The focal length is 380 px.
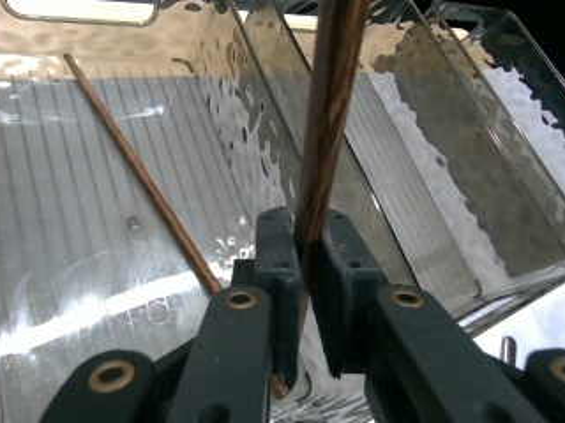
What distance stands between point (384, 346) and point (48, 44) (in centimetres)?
27.0

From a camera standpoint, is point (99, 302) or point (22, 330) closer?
point (22, 330)

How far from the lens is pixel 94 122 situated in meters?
0.236

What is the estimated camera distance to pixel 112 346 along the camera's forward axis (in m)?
0.189

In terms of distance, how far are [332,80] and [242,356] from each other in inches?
1.85

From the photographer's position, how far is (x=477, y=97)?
34.0 cm

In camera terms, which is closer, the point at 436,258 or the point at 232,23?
the point at 232,23

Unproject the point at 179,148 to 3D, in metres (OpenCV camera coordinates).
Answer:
(-0.069, -0.042, 0.255)

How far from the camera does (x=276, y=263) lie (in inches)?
3.26

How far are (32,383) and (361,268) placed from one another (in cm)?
17.2

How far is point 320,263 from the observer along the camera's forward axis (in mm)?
93

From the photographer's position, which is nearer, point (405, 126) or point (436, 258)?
point (436, 258)

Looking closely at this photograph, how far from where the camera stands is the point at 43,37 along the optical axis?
0.758 ft

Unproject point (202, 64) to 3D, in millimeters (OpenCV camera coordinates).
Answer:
(-58, -106, 274)

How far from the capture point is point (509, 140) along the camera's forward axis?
32.7 cm

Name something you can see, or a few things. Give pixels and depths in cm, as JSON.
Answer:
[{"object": "dark wooden chopstick", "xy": [327, 113], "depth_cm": 6.9}]

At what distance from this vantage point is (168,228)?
0.228 m

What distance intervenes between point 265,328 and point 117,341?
0.159m
